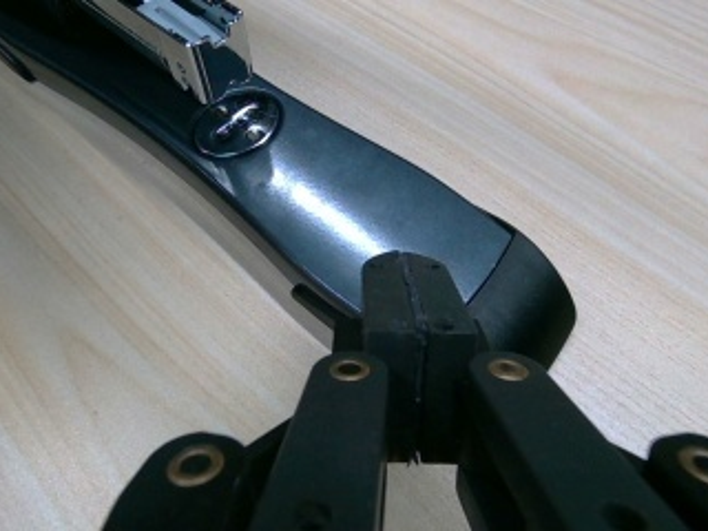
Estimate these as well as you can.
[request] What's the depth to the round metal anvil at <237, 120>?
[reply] The depth is 14.0 cm.
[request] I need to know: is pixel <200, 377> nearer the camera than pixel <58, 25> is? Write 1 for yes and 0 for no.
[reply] 1
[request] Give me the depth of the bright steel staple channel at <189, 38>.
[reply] 11.5 cm, roughly.
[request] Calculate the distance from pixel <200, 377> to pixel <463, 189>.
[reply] It's about 9.4 cm.
